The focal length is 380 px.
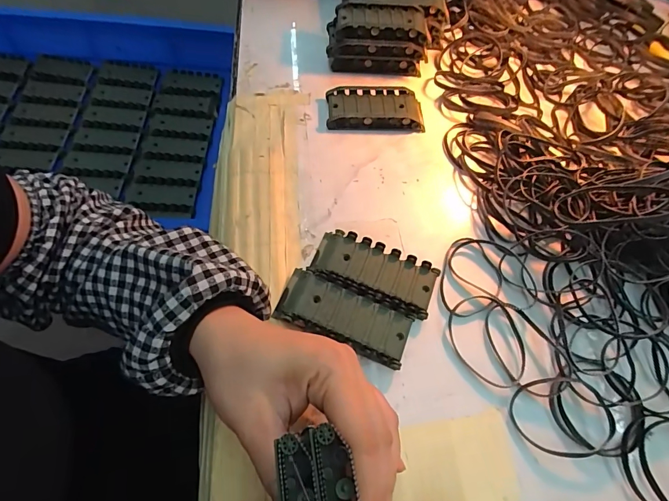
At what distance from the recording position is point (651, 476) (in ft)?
0.840

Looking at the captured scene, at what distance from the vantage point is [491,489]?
9.72 inches

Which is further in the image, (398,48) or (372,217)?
(398,48)

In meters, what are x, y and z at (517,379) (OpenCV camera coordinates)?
(0.131, 0.093, 0.274)

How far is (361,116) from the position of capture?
0.368 meters

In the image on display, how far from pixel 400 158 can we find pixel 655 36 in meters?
0.384

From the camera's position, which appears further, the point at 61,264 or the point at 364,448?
the point at 61,264

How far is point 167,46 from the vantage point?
1.987ft

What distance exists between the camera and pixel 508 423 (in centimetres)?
26.5

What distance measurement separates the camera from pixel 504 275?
0.316 m

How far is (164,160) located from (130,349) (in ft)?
1.306

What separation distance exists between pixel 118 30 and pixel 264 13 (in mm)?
276

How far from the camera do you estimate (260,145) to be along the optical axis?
0.357 m

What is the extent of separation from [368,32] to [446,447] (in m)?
0.371

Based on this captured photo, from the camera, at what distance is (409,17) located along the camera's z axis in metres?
0.384

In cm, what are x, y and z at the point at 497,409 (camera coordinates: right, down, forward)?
(11.4, 11.1, 26.8)

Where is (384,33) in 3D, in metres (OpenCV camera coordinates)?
(0.049, -0.214, 0.378)

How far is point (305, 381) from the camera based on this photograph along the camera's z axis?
7.53 inches

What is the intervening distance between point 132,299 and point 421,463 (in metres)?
0.217

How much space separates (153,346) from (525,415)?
0.813 ft

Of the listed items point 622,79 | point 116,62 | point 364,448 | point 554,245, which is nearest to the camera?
point 364,448

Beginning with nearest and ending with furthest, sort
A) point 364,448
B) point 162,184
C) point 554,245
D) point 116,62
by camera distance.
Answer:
point 364,448, point 554,245, point 162,184, point 116,62

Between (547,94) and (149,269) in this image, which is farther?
(547,94)
